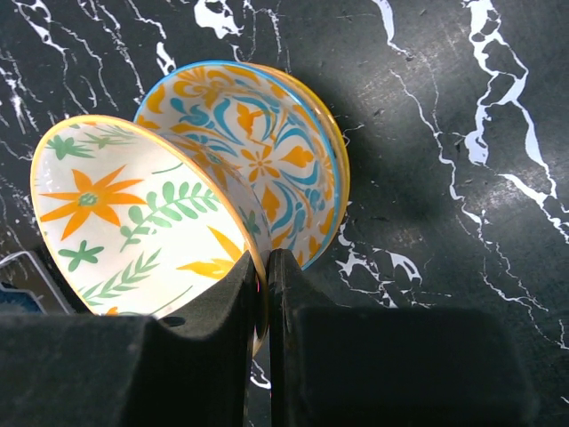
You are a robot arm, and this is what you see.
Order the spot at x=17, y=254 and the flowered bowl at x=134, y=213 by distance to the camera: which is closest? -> The flowered bowl at x=134, y=213, by the look of it.
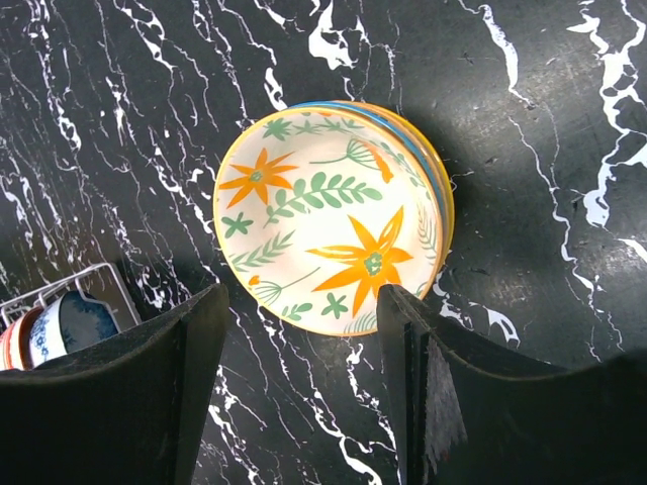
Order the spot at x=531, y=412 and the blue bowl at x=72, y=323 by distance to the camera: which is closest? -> The spot at x=531, y=412, by the look of it.
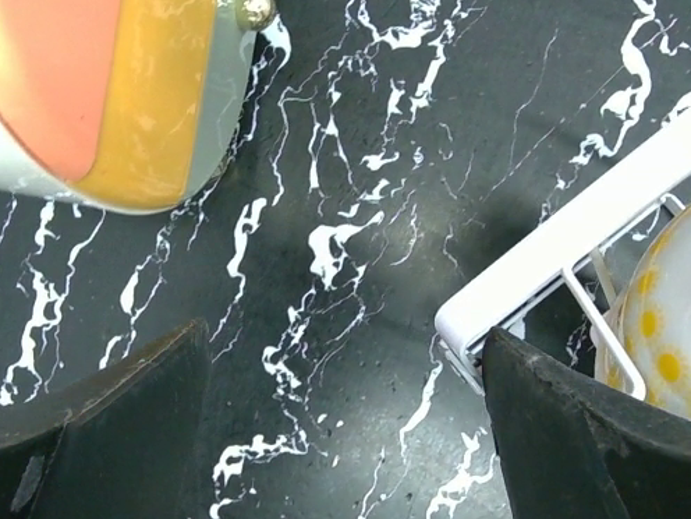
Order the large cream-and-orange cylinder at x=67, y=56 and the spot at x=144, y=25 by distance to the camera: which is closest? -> The large cream-and-orange cylinder at x=67, y=56, by the look of it.
